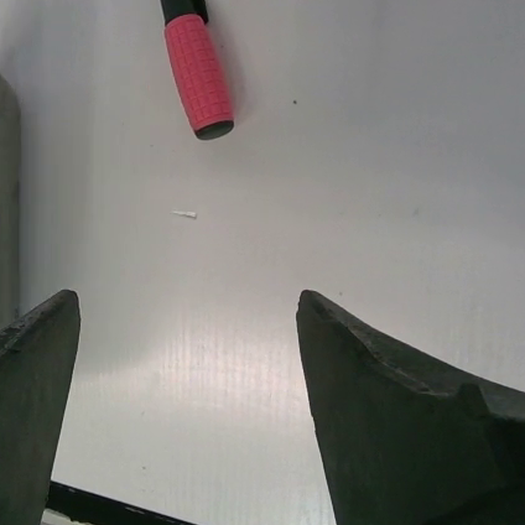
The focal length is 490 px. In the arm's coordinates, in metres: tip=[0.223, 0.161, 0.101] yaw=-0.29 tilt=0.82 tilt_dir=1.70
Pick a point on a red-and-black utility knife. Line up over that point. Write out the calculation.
Red-and-black utility knife: at (196, 65)
Going straight down, the gripper lands at: (267, 249)
Offset right in the picture ≈ -0.030 m
Offset up in the picture ≈ 0.085 m
Picture right, in the arm's axes = (cos(yaw), sin(yaw)) = (cos(-0.29), sin(-0.29)) = (0.958, -0.286)
Picture up, in the arm's axes = (-sin(yaw), cos(yaw)) = (0.286, 0.958)
Move = offset right × picture right + offset up × picture up = -0.030 × (0.958, -0.286) + 0.085 × (0.286, 0.958) = (-0.004, 0.090) m
New position = tip + move = (0.223, 0.161) + (-0.004, 0.090) = (0.219, 0.251) m
Distance to move = √((-0.004)² + 0.090²) = 0.090 m
Already lined up (within 0.02 m)? 0.090 ≥ 0.02, so no
